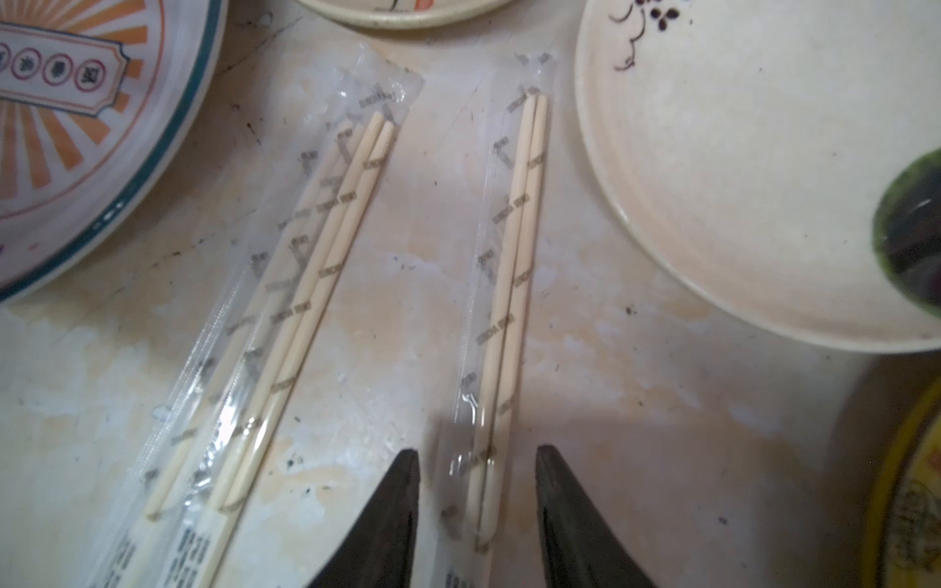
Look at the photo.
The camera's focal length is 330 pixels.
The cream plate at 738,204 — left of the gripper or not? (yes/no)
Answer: no
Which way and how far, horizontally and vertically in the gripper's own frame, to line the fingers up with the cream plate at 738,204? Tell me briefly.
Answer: Move the gripper 0.089 metres right and 0.062 metres up.
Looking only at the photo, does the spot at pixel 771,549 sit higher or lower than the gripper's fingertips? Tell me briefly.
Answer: In the photo, the spot at pixel 771,549 appears lower than the gripper's fingertips.
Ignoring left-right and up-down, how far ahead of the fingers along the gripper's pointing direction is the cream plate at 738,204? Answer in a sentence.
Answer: For the fingertips to be even with the cream plate at 738,204, the arm must advance 0.050 metres.
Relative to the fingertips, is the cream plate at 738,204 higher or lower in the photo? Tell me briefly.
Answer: The cream plate at 738,204 is higher in the photo.
